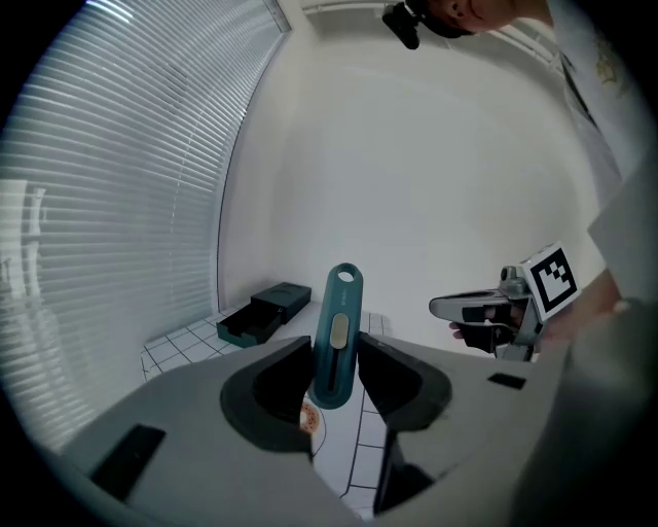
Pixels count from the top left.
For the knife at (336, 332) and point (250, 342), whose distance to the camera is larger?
Looks like point (250, 342).
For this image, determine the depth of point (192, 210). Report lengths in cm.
It's about 35.4 cm away.
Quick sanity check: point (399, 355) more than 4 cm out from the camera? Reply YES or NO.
YES.
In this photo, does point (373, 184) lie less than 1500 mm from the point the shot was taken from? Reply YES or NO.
YES.
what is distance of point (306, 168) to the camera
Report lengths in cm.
Depth: 66.1 cm.
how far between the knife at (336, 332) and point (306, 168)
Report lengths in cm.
It's about 75.6 cm.
